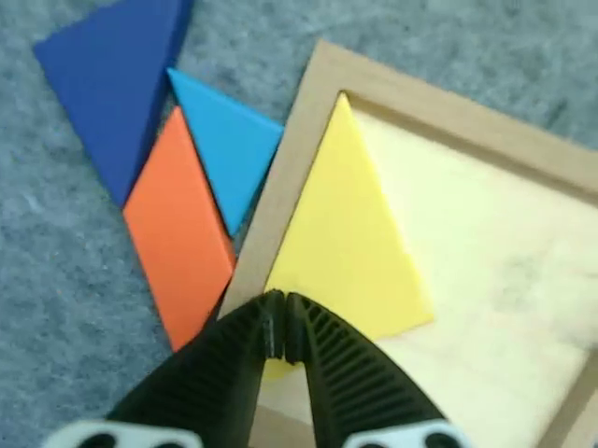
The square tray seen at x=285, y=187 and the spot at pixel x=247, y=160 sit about 0.012 meters from each other.
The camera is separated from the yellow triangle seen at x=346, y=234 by 0.109 meters.
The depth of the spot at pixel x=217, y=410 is 0.081 meters.
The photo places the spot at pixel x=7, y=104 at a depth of 0.113 meters.
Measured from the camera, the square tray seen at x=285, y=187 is 0.106 meters away.
